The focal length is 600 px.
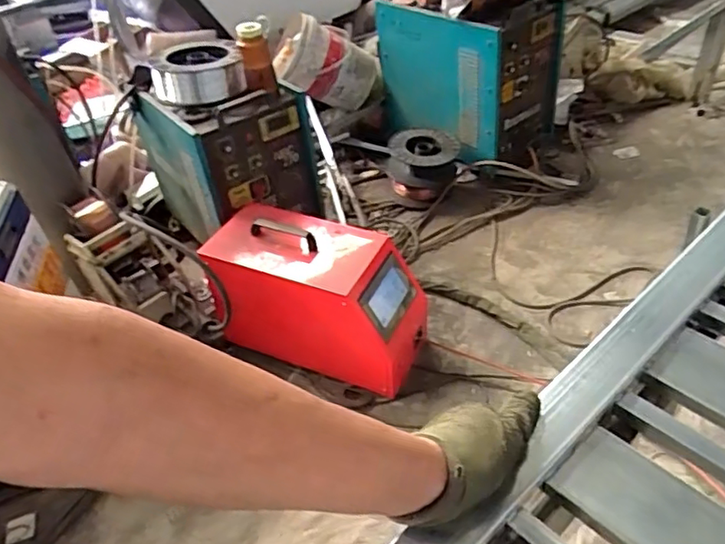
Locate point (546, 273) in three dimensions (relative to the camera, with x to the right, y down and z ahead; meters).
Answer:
(0.615, 0.004, 2.003)

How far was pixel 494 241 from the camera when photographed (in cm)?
212.2

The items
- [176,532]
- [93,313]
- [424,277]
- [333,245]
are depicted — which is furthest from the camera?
[424,277]

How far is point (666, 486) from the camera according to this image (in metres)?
0.494

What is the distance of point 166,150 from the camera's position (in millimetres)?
1899

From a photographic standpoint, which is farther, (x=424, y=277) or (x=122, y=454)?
(x=424, y=277)

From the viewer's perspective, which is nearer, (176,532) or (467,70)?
(176,532)

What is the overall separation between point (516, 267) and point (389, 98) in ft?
3.379

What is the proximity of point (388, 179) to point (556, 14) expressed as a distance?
82.8cm

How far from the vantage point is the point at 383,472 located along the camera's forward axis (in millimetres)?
433

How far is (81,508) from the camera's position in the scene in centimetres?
147.3

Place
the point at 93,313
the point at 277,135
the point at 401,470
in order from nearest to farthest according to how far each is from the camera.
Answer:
the point at 93,313 < the point at 401,470 < the point at 277,135

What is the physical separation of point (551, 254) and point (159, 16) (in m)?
1.907

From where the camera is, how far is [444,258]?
2084mm

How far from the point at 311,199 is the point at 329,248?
0.391 metres

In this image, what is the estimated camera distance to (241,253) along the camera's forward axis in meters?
1.666

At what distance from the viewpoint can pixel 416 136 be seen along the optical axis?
2341mm

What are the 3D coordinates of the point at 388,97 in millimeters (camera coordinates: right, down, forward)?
(115, -759, 2603)

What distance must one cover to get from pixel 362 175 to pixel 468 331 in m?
0.935

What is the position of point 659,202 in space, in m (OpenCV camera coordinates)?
(1.109, -0.259, 2.232)

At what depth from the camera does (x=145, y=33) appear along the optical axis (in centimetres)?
258.9

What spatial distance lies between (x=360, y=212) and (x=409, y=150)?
11.87 inches
